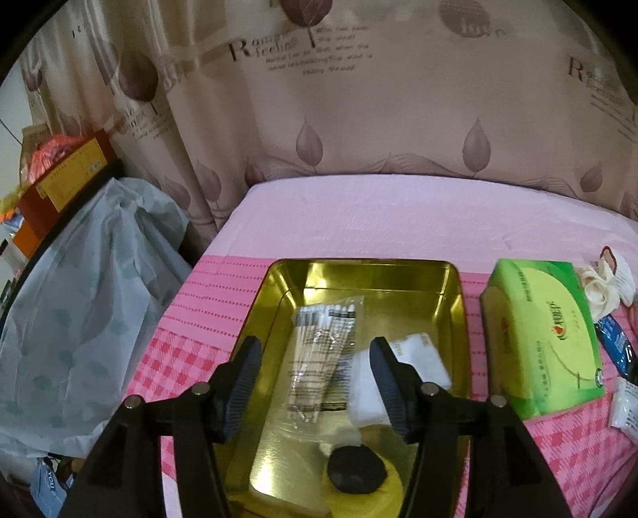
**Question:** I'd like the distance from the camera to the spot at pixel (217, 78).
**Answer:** 308 mm

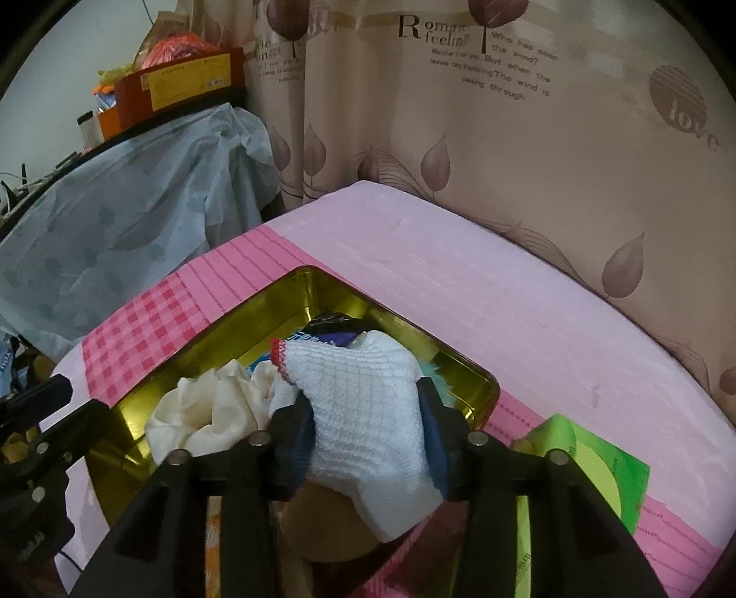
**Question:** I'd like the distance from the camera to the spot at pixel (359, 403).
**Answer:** 97 mm

